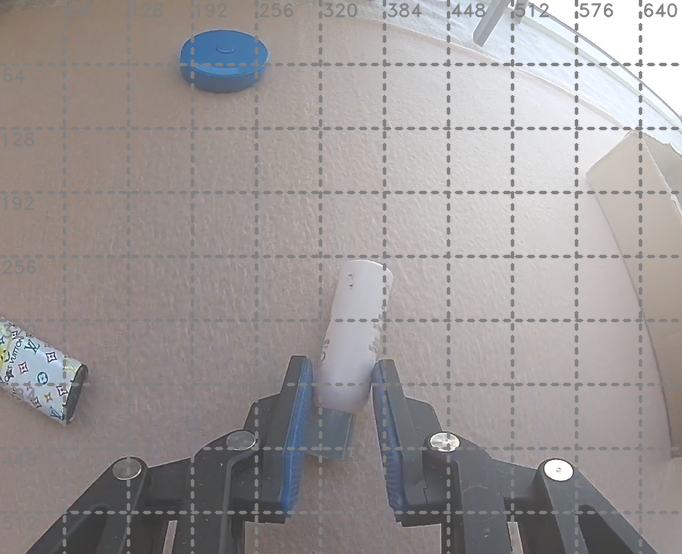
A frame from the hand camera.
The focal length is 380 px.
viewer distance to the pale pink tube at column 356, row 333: 0.124 metres.
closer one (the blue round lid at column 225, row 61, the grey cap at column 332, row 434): The grey cap.
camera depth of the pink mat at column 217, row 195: 0.153 metres.
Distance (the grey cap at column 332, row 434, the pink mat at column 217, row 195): 0.106 metres.
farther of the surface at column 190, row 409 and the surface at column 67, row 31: The surface at column 67, row 31.
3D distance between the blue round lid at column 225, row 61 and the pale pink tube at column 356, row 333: 0.156 metres.
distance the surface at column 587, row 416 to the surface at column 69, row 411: 0.242 metres.
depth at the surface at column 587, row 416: 0.168 metres.
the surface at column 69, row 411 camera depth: 0.097 metres.
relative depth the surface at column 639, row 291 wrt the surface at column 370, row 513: 0.104 metres.
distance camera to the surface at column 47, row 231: 0.121 metres.
